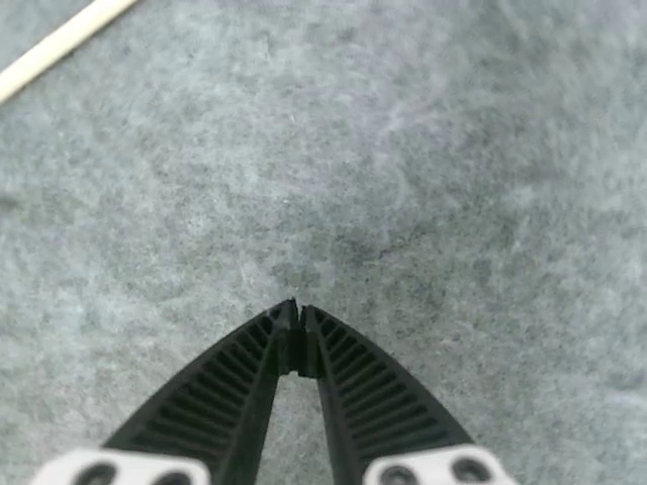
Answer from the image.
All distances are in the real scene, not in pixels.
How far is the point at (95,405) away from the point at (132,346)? about 2.1cm
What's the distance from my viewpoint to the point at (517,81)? about 13.8cm
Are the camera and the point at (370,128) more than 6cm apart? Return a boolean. true
